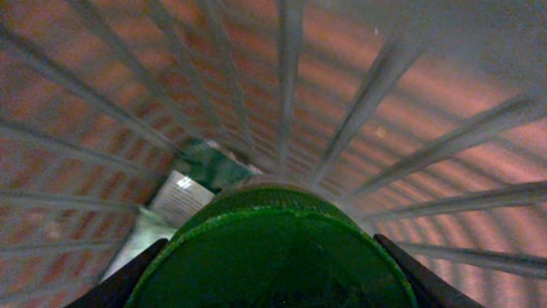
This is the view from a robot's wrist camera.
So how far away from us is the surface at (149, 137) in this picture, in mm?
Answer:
228 mm
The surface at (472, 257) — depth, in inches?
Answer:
6.1 in
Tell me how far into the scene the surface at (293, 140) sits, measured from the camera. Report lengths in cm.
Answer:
20.4 cm
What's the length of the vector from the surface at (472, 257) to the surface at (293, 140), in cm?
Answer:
12.9 cm
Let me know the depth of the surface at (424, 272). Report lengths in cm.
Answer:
6.8 cm
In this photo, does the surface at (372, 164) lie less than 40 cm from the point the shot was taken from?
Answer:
yes
